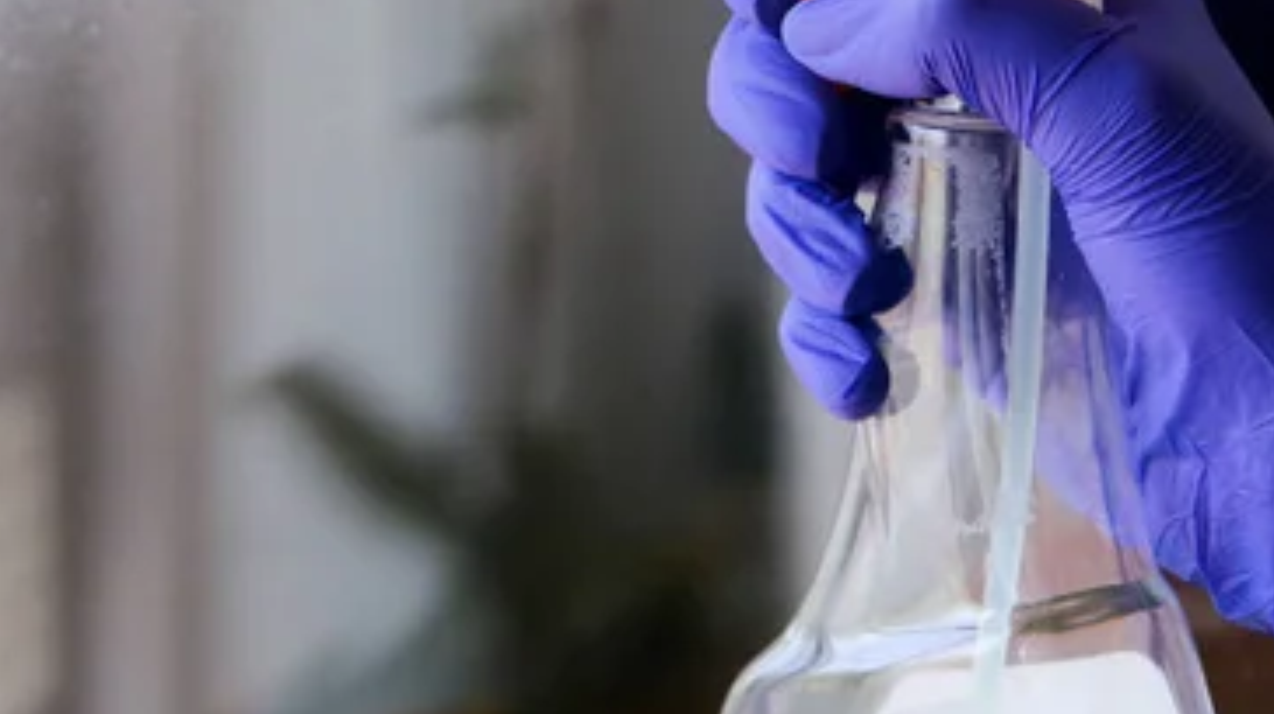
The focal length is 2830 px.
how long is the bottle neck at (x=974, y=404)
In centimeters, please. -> 10.4 centimeters
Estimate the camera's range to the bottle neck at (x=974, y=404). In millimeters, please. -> 565 millimeters
